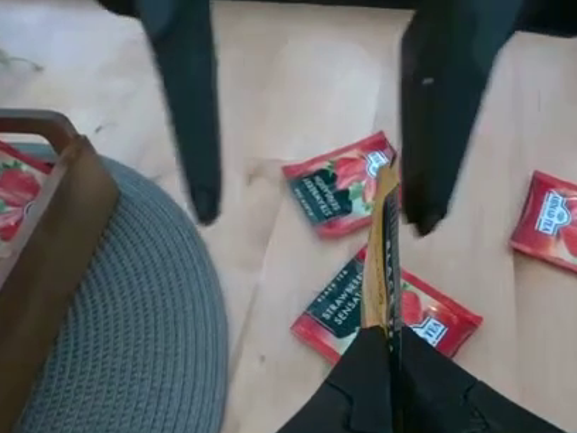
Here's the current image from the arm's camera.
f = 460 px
the wooden tray at pixel 37,269 left/right of gripper	left
the wooden tray at pixel 37,269 approach depth from the fingertips	11 cm
